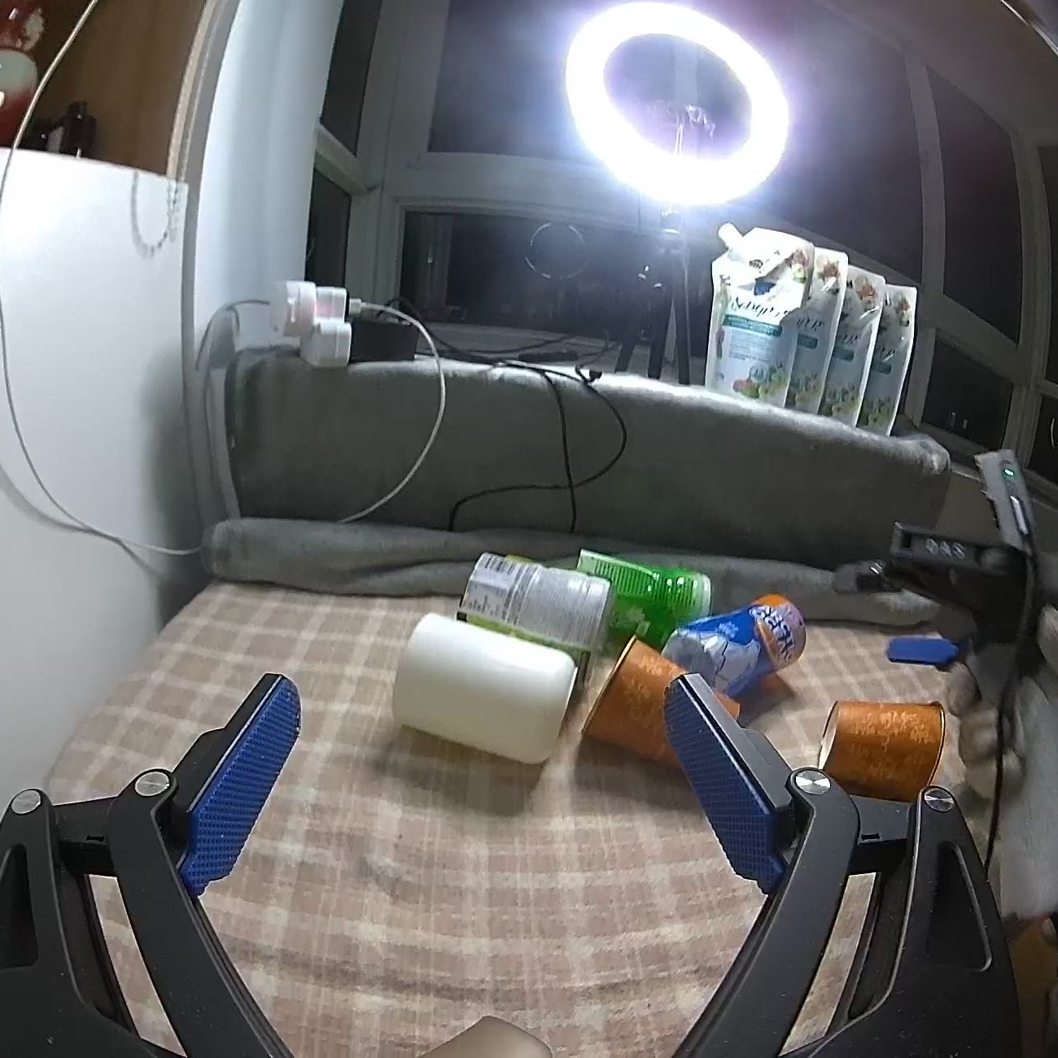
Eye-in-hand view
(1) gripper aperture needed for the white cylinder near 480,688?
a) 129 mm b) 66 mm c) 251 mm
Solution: b
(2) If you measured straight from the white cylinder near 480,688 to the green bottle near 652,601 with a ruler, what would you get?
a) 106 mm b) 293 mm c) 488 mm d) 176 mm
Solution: d
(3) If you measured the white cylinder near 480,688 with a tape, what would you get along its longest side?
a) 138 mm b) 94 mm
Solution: b
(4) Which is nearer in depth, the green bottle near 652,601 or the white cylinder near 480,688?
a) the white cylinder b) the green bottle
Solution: a
